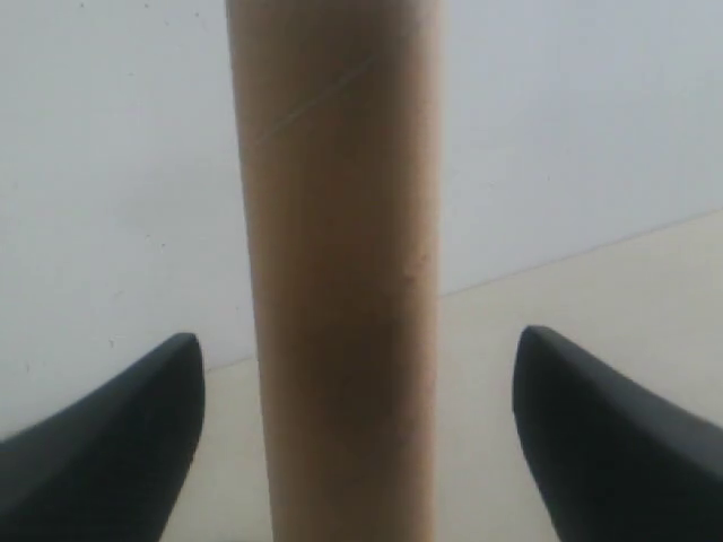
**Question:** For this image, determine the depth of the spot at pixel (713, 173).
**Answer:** 0.633 m

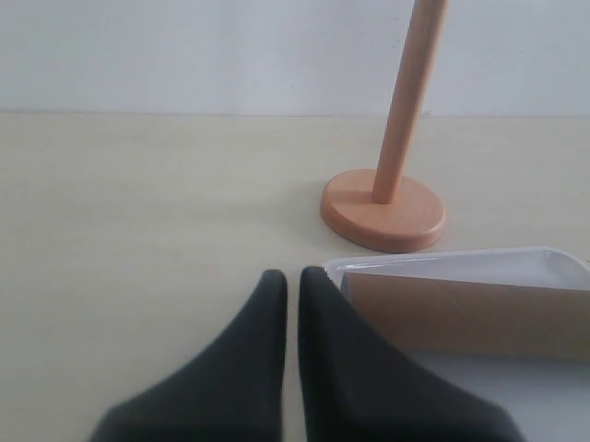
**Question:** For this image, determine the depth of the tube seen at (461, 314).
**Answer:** 0.307 m

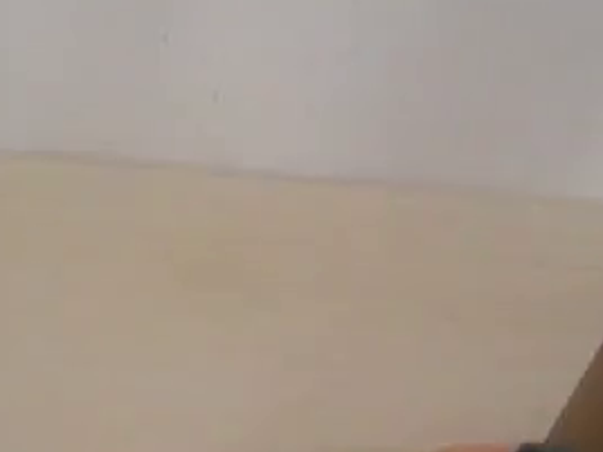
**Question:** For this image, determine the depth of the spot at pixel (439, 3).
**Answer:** 0.555 m

